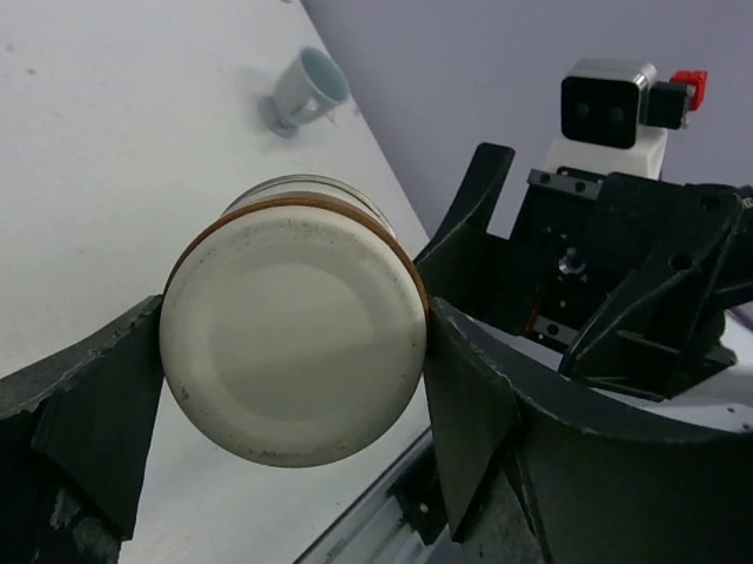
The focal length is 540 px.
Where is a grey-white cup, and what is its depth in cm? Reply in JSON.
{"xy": [310, 88], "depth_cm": 64.0}
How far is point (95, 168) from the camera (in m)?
0.491
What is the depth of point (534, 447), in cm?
8.3
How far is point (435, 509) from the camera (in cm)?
56.9
